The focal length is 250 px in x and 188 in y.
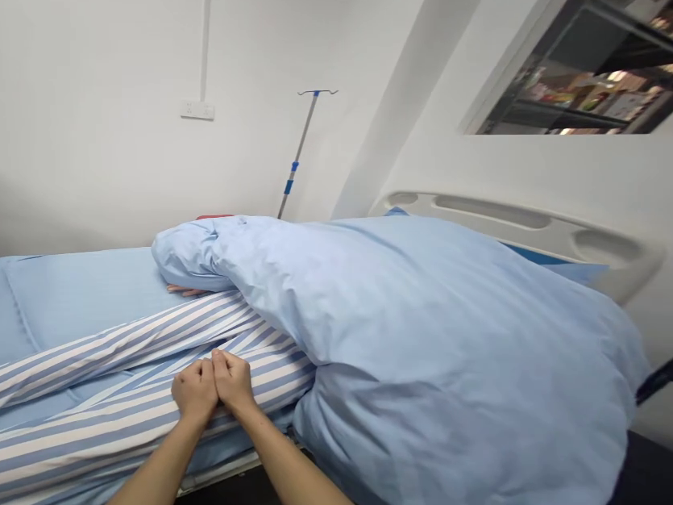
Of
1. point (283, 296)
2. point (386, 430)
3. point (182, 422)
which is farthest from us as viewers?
point (283, 296)

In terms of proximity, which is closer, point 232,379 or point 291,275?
point 232,379

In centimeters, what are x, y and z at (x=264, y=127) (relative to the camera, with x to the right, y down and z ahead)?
(-33.6, -85.0, 127.2)

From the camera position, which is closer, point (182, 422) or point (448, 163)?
point (182, 422)

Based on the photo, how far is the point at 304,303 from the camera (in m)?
0.426

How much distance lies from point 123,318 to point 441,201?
155.2 cm

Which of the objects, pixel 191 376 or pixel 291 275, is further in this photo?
pixel 291 275

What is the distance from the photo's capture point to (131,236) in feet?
3.255

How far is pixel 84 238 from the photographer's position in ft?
2.852

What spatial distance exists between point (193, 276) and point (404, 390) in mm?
515

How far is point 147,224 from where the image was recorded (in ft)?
3.381

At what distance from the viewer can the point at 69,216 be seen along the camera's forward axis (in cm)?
79.9

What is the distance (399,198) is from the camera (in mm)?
1585

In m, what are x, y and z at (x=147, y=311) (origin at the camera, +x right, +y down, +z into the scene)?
(-0.498, 0.227, 0.568)

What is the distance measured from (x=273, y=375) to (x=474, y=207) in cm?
140.1

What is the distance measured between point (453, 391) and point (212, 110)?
1549mm

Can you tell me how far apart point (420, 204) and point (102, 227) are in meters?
1.584

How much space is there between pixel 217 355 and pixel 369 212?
5.210 ft

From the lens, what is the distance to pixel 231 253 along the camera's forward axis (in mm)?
535

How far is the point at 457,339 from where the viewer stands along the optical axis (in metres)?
0.434

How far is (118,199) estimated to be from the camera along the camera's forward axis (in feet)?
2.994

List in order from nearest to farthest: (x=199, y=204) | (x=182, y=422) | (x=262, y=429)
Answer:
(x=182, y=422) < (x=262, y=429) < (x=199, y=204)

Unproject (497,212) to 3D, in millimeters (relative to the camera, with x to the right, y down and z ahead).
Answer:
(635, -236, 1561)
